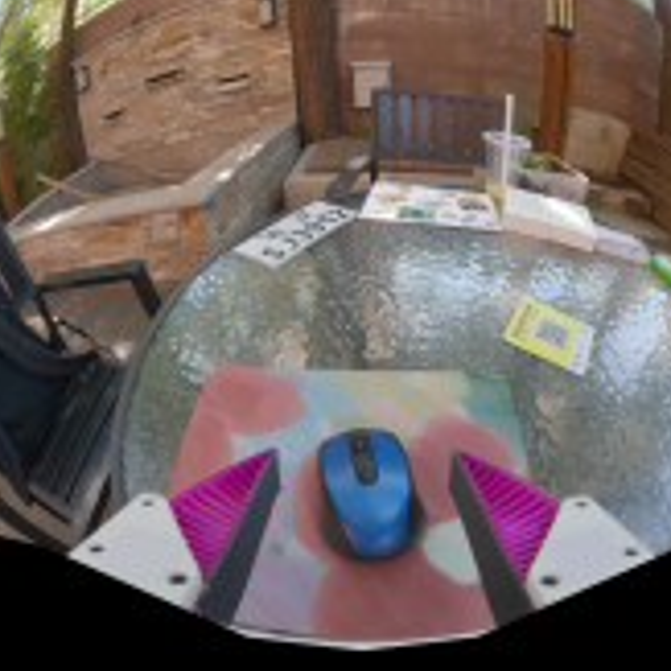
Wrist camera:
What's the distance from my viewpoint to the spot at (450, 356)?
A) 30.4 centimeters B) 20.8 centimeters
A
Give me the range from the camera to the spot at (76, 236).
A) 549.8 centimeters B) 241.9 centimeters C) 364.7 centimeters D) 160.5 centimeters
D
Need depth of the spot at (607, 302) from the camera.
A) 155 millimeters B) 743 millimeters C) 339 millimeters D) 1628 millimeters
C
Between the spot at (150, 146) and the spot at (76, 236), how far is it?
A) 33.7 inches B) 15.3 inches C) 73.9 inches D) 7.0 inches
C
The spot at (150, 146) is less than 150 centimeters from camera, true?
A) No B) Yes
A
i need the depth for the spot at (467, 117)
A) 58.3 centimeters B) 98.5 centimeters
B
